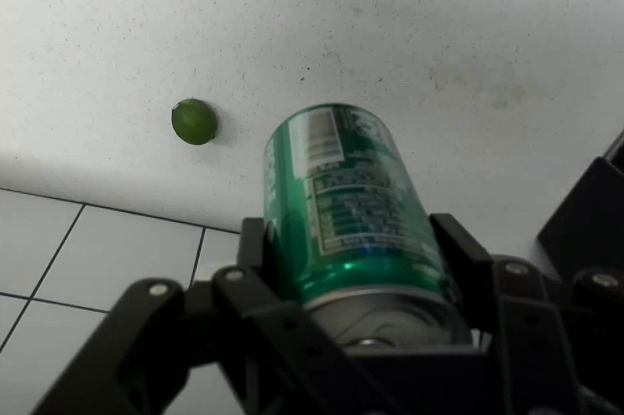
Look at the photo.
1. Planning a pinch grasp on the green lime near (194,116): how wide is it (centimeters)? Just the number.
6.1
2. Tell me the distance from the viewpoint to the barcode near (314,132). Measure in centimeters. Just the number.
17.3
3. Find the distance between the green lime near (194,116) and the can near (357,262). Measure in centimeters. Just the number.
54.0
4. Along the viewing direction, how far away is the green lime near (194,116) (centimeters)? Just the number.
63.9
